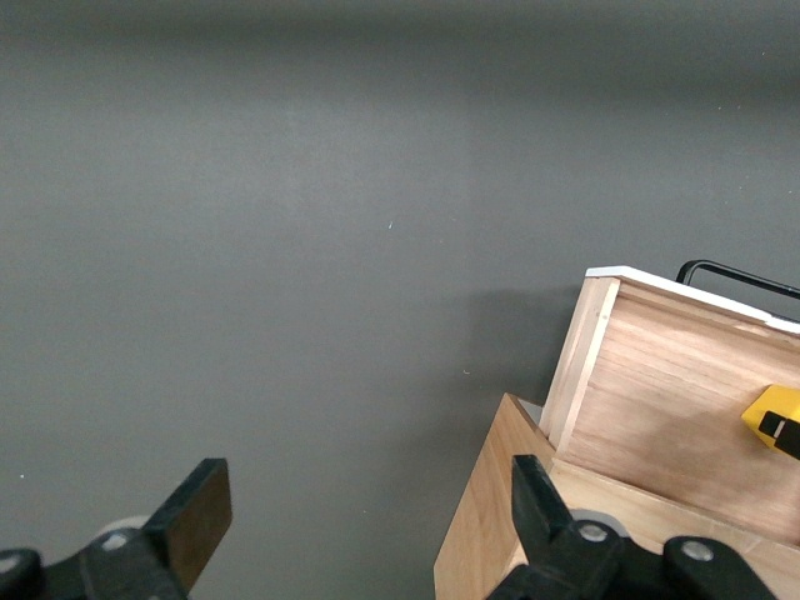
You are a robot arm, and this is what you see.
Q: Looking at the image, how far left or right of the fingertips is the drawer at column 650, row 389?
A: left by 26 cm B: right by 26 cm
A: B
